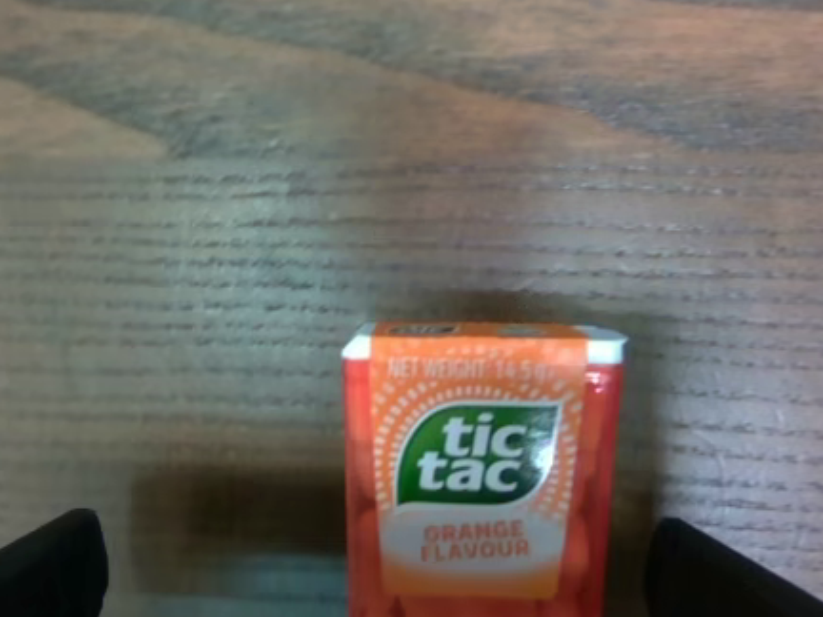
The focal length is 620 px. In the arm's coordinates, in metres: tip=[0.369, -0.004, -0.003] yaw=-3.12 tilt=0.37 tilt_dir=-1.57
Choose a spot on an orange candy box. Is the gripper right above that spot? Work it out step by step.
Orange candy box: at (481, 486)
Where the gripper would land: (363, 555)
Error right in the picture: about 0.016 m
Error up in the picture: about 0.017 m
Picture right, in the arm's axes = (cos(yaw), sin(yaw)) = (cos(-3.12), sin(-3.12)) = (-1.000, -0.022)
Picture up, in the arm's axes = (-sin(yaw), cos(yaw)) = (0.022, -1.000)
Move = error right * picture right + error up * picture up = 0.016 * (-1.000, -0.022) + 0.017 * (0.022, -1.000) = (-0.016, -0.017) m
Target = tip + move = (0.369, -0.004) + (-0.016, -0.017) = (0.353, -0.021) m
Distance to move = sqrt((-0.016)^2 + (-0.017)^2) = 0.023 m
Lined up (within 0.02 m)? 0.023 >= 0.02, so no
